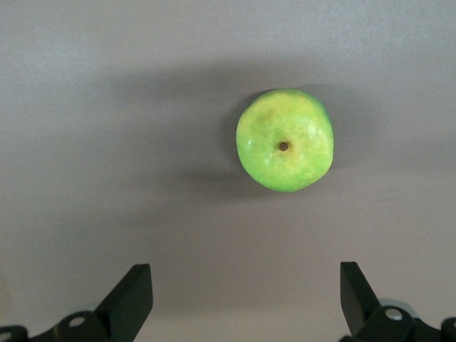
- In end-effector terms, how much left/right and up/down until the tool tip points at the green apple? (Unit: centimetres) Count right and down as positive.
= [+2.4, -6.4]
- How far does the green apple lie from the point of view of this shot? (Unit: centimetres)
= 23.5
